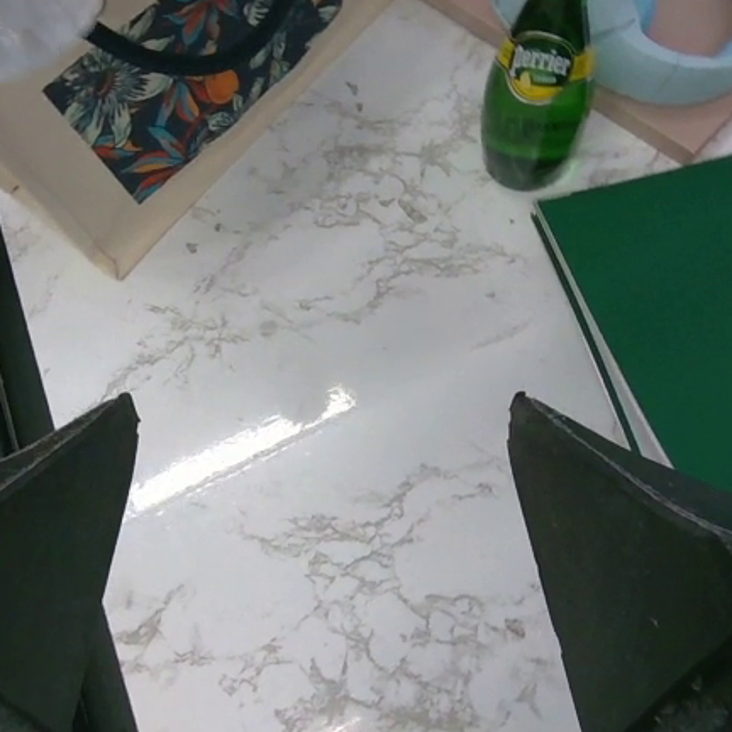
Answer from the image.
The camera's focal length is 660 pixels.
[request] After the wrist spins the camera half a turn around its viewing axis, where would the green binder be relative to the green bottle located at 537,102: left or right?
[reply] left
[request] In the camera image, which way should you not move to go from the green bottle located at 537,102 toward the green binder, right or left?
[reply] left
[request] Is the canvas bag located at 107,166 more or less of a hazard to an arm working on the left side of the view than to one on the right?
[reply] more
